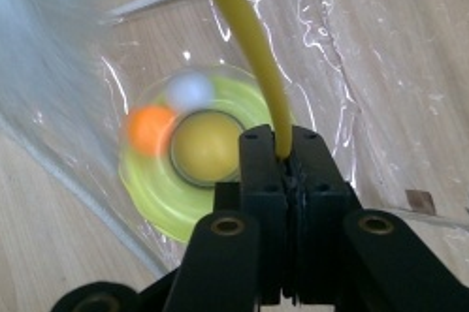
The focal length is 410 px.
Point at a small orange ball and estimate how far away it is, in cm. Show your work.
Pixel: (151, 121)
Edge pixels: (143, 152), (154, 106)
Apparent size = √((154 - 143)² + (152 - 106)²) = 47 px
True size ≈ 2.1 cm
Distance = focal length × true size / apparent size = 410 × 2.1 / 47 = 18.3 cm
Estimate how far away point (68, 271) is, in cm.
29.9
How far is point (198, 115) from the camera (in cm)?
18.4
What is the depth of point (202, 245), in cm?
6.8
